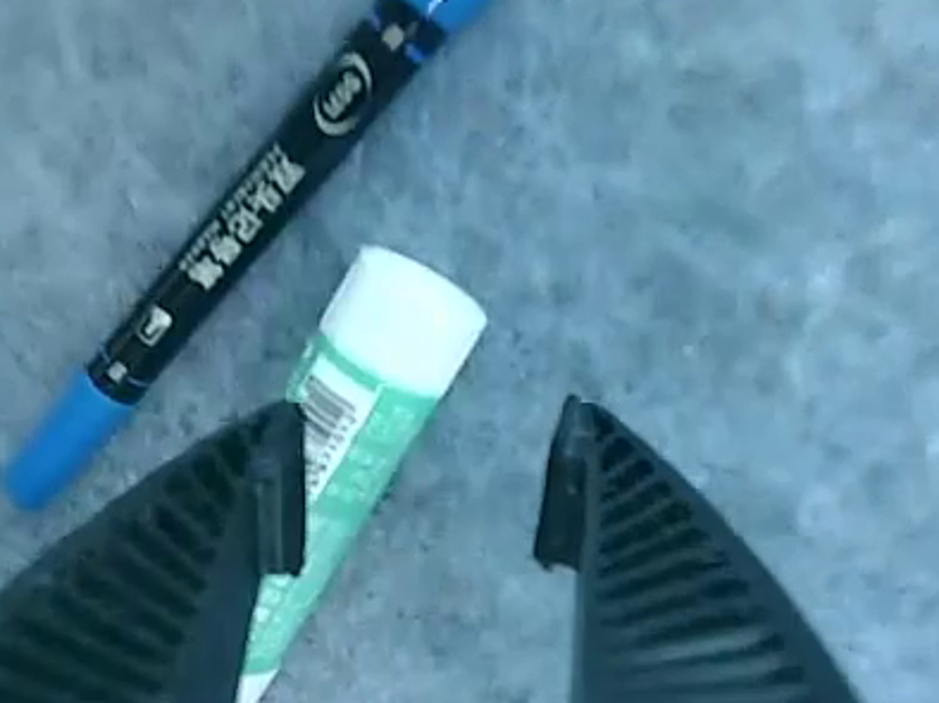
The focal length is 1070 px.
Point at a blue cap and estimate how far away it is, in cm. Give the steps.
Pixel: (84, 415)
Edge pixels: (38, 427), (87, 465)
Apparent size = √((87 - 38)² + (465 - 427)²) = 62 px
Actual size ≈ 1.0 cm
Depth = focal length · actual size / apparent size = 1070 · 1.0 / 62 = 17.3 cm
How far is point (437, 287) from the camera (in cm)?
14.7
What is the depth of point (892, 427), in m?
0.137
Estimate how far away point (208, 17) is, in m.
0.170
